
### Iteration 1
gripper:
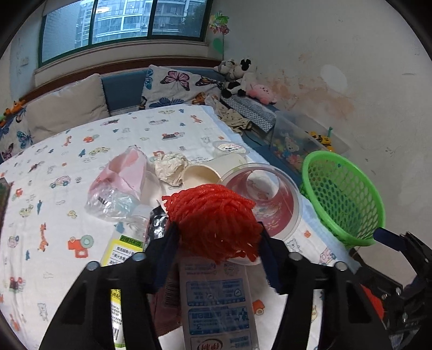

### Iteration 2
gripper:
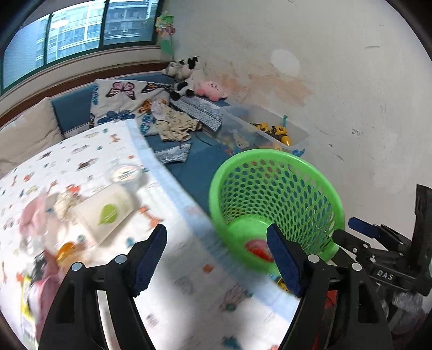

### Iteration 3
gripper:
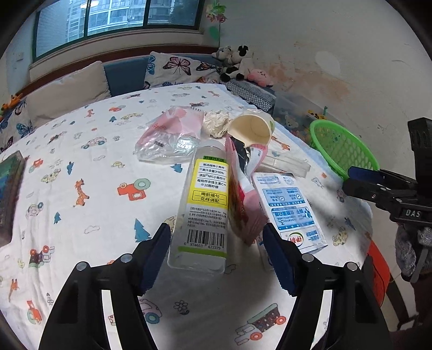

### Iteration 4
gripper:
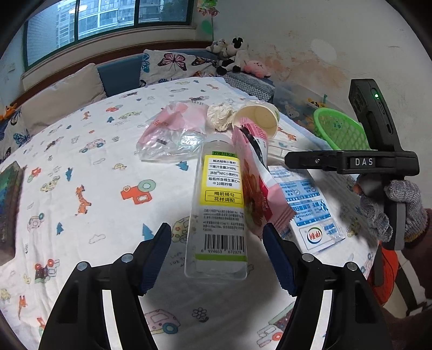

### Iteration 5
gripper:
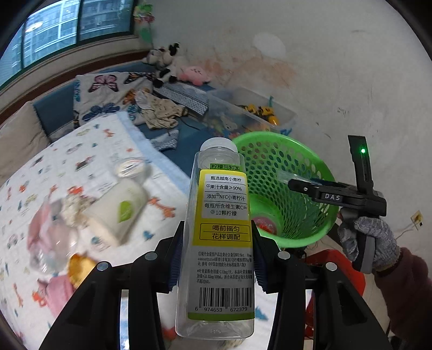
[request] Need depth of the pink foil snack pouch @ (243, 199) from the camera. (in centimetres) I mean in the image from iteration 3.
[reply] ~13.6 centimetres
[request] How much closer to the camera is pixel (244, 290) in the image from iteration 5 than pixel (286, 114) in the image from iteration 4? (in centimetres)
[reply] 77.7 centimetres
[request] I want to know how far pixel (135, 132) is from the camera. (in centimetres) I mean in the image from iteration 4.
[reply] ~26.1 centimetres
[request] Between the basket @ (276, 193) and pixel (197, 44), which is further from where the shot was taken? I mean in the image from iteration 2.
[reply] pixel (197, 44)
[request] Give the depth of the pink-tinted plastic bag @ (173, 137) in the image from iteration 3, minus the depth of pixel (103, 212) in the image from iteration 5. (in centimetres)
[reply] 6.1 centimetres
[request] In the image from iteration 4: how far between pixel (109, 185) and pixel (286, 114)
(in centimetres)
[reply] ~95.4 centimetres
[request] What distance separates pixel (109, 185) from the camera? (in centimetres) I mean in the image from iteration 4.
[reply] ~18.6 centimetres
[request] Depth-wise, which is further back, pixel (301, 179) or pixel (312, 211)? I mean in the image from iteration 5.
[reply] pixel (312, 211)
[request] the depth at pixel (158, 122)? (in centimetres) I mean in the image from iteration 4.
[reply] ~20.6 centimetres
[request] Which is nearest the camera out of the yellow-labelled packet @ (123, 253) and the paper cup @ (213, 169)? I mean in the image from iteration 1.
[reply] the yellow-labelled packet
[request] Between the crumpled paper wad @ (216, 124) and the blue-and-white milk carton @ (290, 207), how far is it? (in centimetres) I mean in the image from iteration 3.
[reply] ~17.7 centimetres
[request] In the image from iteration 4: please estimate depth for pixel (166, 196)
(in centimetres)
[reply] ~18.6 centimetres
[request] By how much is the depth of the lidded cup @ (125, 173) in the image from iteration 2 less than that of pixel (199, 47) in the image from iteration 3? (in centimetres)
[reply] 96.7 centimetres
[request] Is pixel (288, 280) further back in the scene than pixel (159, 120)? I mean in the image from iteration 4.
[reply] no
